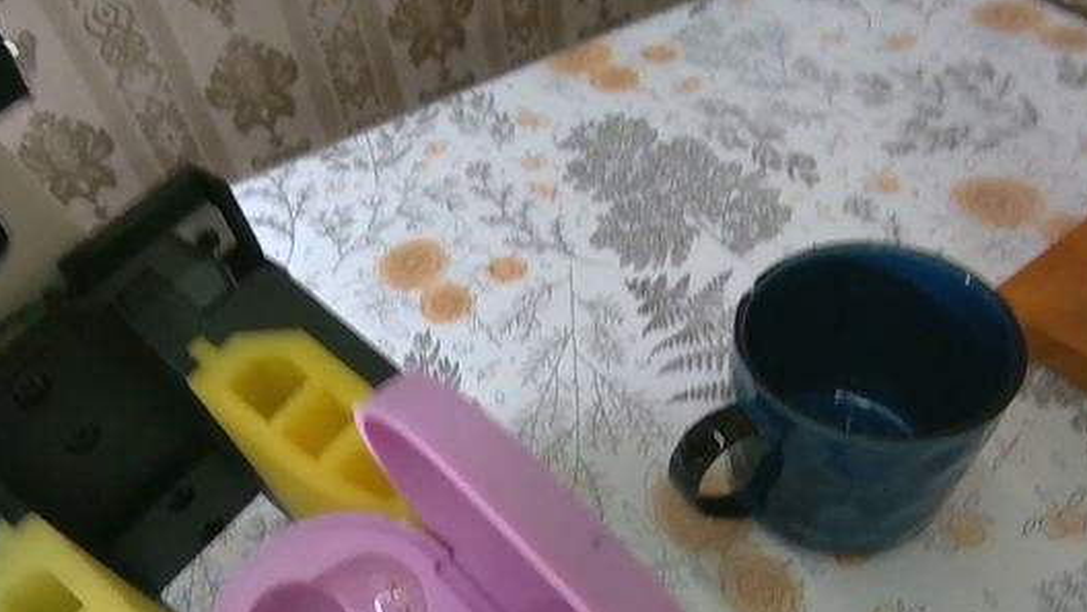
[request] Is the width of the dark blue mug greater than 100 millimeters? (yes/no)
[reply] no
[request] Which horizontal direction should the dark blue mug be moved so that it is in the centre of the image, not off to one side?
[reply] left
